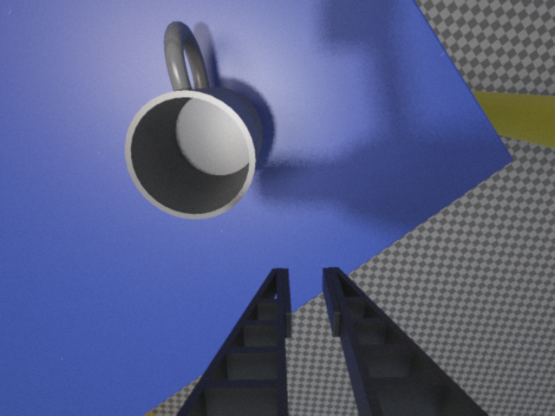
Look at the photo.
Which sits closer to the camera, the mug at (192, 139) or the spot at pixel (68, 340), in this frame? Reply in plain English.
The mug at (192, 139) and the spot at pixel (68, 340) differ in depth, and the closer of them is the mug at (192, 139).
Say the depth of the spot at pixel (178, 230). No need to be exact. Reply in plain English.
The distance between the lens and the spot at pixel (178, 230) is 30 cm.
By what amount is the spot at pixel (453, 341) deeper than the spot at pixel (318, 217)? No need to be exact. Reply in plain English.
The depth of the spot at pixel (453, 341) minus the depth of the spot at pixel (318, 217) comes out to 103 cm.
